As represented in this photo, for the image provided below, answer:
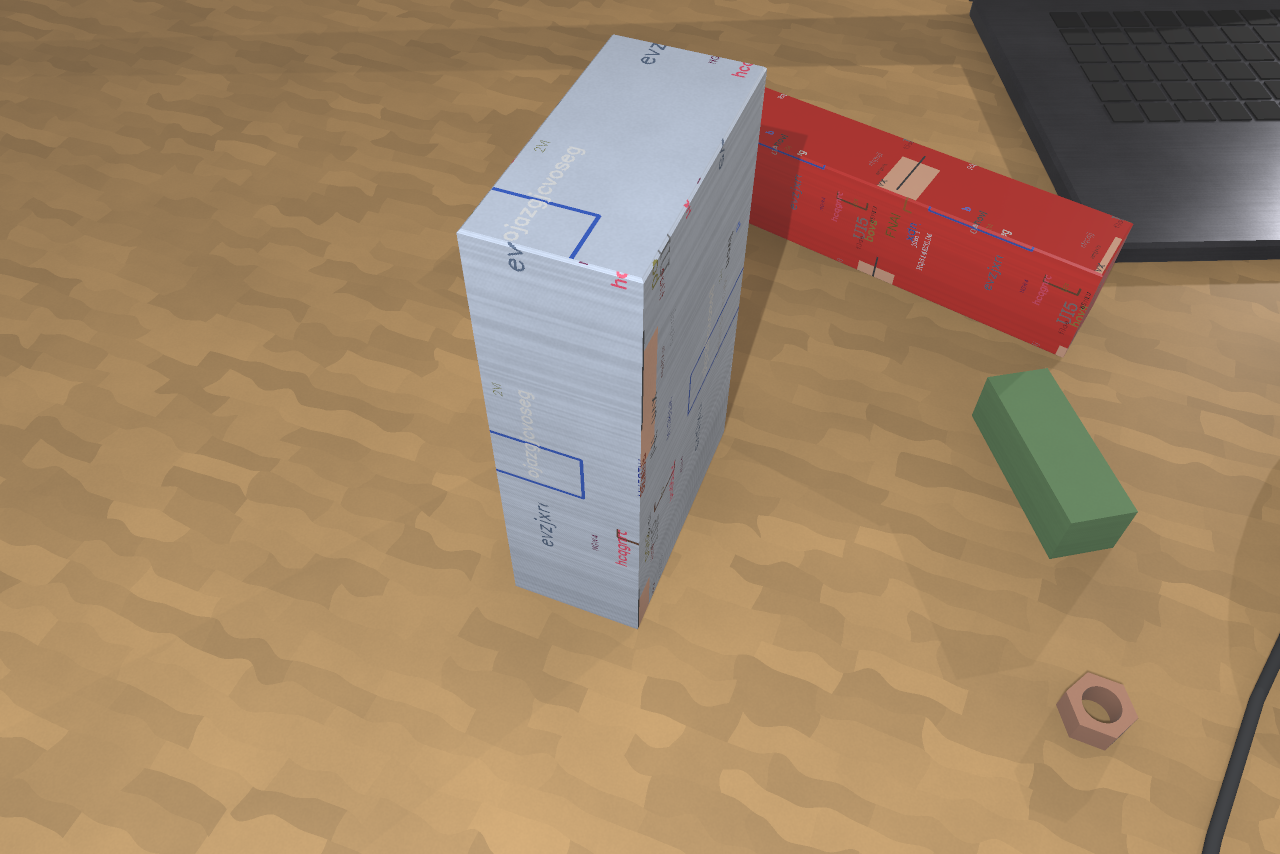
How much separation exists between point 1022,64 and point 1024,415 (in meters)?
0.273

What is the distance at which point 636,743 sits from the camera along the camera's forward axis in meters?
0.316

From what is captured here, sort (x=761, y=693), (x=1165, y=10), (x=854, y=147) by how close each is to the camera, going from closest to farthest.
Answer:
(x=761, y=693) → (x=854, y=147) → (x=1165, y=10)

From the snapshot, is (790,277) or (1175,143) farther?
(1175,143)

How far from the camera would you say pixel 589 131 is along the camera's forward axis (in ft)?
0.832

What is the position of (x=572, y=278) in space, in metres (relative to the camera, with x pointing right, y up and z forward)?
(-0.015, 0.034, 0.226)

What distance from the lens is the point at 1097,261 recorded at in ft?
1.292

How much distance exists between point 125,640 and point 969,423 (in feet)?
1.057

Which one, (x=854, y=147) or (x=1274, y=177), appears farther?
(x=1274, y=177)

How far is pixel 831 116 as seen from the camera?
45.6cm

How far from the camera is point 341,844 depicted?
0.296 metres

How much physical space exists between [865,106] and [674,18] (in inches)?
5.42

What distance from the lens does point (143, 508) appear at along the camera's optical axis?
372mm

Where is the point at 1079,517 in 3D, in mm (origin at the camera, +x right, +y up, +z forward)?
(152, -31, 345)

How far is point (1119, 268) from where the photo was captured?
1.517 feet

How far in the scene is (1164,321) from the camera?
44.0 centimetres

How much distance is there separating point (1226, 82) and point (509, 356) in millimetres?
484
